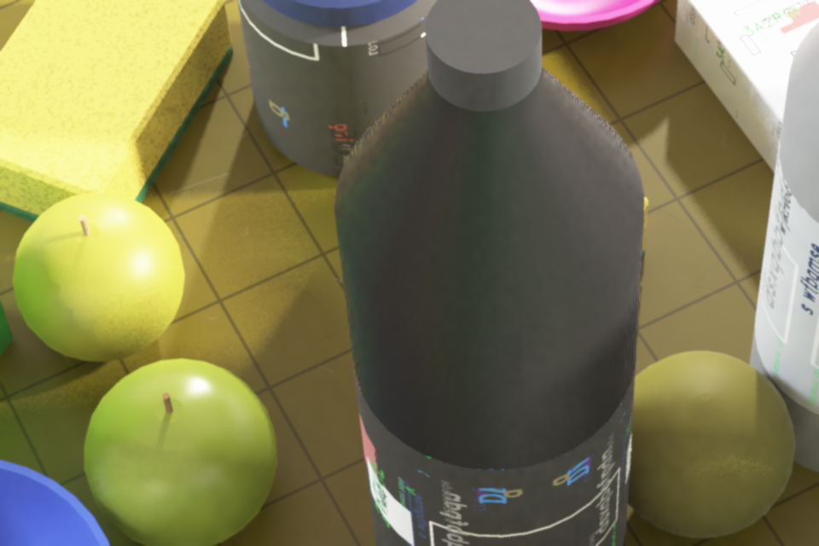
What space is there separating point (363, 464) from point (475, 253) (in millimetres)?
270

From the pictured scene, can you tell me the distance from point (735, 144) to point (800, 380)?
6.07 inches

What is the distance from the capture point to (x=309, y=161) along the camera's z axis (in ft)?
3.219

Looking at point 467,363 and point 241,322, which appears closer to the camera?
point 467,363

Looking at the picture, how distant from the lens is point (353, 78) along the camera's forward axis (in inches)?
36.57

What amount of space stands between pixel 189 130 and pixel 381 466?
27.3 cm

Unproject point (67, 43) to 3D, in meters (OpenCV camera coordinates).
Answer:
(-0.137, -0.092, 0.986)

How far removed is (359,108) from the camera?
94.5cm

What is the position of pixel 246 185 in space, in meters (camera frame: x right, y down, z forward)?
(-0.065, -0.035, 0.990)

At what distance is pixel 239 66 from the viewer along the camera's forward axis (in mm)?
1024

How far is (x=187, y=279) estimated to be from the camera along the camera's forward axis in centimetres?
96.7

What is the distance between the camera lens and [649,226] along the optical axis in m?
0.970

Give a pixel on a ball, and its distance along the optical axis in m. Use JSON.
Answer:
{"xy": [707, 444], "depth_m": 0.844}

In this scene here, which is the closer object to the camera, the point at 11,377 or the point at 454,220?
the point at 454,220

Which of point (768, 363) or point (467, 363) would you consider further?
point (768, 363)

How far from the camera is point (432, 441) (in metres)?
0.732

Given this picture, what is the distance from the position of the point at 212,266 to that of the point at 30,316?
0.277 feet

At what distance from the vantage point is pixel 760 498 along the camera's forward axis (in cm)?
85.6
